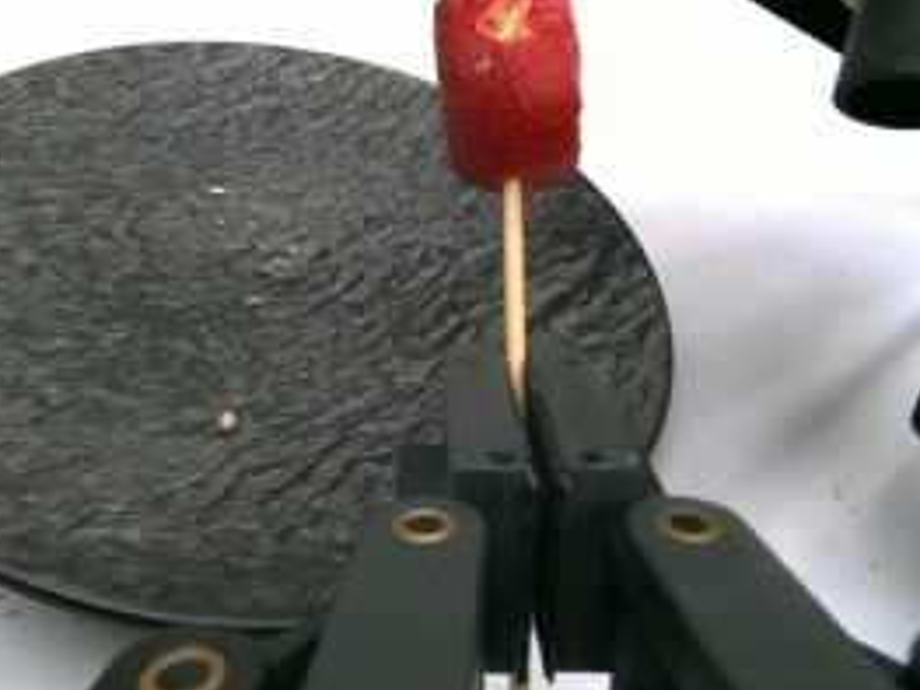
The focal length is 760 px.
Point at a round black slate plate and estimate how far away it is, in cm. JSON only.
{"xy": [169, 236], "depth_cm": 20.7}
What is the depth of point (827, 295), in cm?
27.2
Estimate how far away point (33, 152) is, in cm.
20.9
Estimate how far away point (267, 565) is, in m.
0.14
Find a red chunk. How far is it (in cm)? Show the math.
Position in the image: (501, 15)
Edge pixels: (439, 80), (578, 80)
Size in pixels = 578 - 439 = 139 px
Actual size ≈ 1.8 cm
Depth = focal length * actual size / size in pixels = 760 * 1.8 / 139 = 9.8 cm
